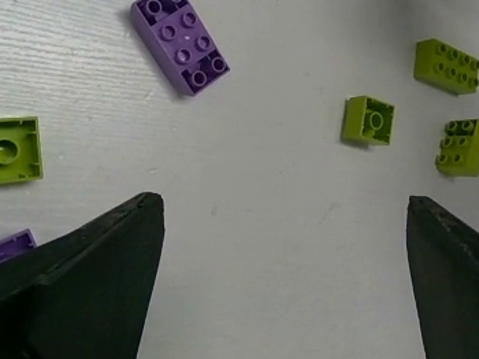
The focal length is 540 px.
The left-right offset of the purple lego near (170, 28) with respect to the end effector is 7cm to the left.
In the pointing direction, the distance still to close between the jaws and the purple lego near (170, 28) is 17cm.
